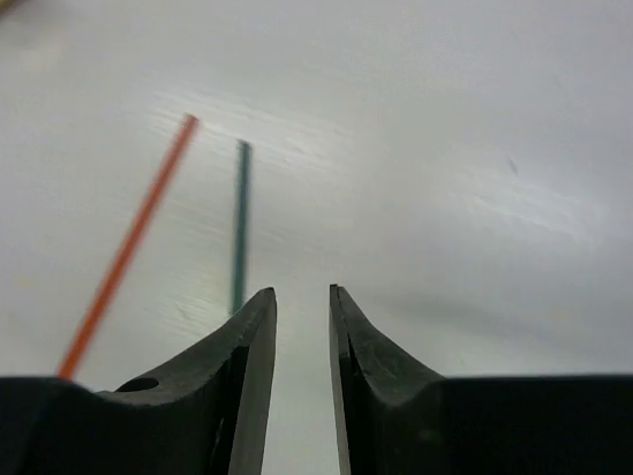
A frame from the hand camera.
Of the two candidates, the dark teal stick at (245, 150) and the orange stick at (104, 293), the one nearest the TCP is the dark teal stick.
